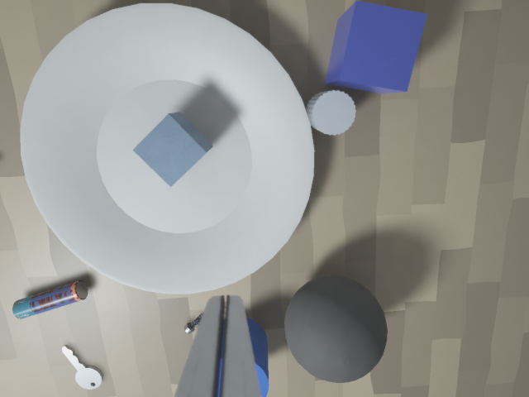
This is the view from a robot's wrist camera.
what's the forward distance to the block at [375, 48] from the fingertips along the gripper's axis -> Roughly 0.122 m ahead of the tips.
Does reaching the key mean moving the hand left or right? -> Pretty sure it's left.
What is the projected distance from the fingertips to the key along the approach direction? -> Roughly 0.086 m ahead of the tips.
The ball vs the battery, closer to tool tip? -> That would be the ball.
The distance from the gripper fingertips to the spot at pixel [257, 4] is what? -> 0.182 m.
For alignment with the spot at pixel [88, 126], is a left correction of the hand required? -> yep
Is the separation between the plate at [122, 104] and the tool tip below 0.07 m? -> nope
